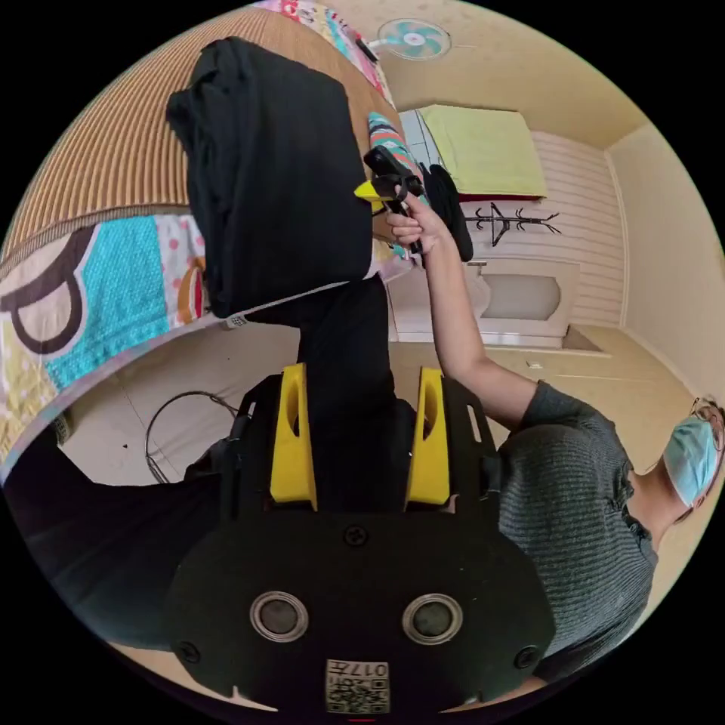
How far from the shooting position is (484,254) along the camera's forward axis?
160.7 cm

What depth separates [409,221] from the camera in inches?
10.58

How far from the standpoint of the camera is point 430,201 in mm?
551

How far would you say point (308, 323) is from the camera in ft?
1.328

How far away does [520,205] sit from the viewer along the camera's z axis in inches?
49.37

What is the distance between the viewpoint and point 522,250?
1459 millimetres

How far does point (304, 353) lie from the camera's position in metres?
0.390
